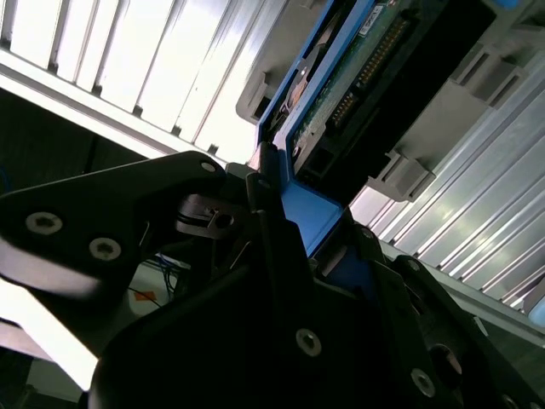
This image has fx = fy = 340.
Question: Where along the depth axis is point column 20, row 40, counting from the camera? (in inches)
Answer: 11.4

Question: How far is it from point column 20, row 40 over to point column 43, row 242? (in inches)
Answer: 12.6

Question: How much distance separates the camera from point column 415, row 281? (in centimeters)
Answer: 11.4

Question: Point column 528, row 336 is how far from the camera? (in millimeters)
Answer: 495

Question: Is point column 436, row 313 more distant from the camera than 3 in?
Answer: yes

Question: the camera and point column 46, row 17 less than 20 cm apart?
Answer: no

